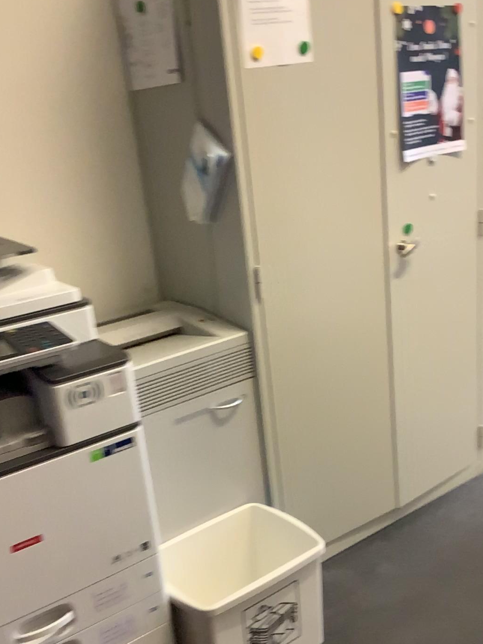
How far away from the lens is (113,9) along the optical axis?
7.07 ft

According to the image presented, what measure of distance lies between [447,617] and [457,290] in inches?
42.1

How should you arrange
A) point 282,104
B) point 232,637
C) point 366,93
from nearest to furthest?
point 232,637 → point 282,104 → point 366,93

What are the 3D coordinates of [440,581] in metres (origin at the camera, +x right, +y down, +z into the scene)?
(0.59, 0.78, 2.19)

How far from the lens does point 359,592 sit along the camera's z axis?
2190 millimetres

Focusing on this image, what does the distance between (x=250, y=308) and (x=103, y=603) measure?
0.84 meters

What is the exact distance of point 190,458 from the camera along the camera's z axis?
2.01 metres

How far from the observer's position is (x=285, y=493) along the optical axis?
2231mm

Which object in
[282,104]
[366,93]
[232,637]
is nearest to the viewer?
[232,637]

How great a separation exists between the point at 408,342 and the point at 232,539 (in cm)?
85

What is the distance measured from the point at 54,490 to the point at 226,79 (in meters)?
1.07

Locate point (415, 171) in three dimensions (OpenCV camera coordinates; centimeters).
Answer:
(54, -46, 230)

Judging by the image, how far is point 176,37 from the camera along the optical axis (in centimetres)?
205

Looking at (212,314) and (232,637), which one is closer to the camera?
(232,637)

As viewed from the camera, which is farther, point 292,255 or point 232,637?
point 292,255

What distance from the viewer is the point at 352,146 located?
83.4 inches

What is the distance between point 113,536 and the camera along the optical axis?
164 cm

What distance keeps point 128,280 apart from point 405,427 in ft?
3.39

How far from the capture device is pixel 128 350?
1.92 metres

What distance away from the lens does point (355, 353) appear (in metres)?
2.28

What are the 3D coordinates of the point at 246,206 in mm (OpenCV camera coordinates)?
(15, -304, 1976)

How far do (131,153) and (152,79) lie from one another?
0.89ft
